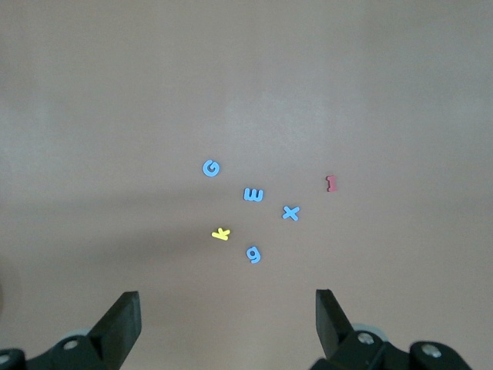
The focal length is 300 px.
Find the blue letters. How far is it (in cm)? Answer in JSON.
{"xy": [253, 196], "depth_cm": 59.8}
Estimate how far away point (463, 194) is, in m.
0.62
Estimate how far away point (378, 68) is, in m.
0.58
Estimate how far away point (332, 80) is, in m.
0.58
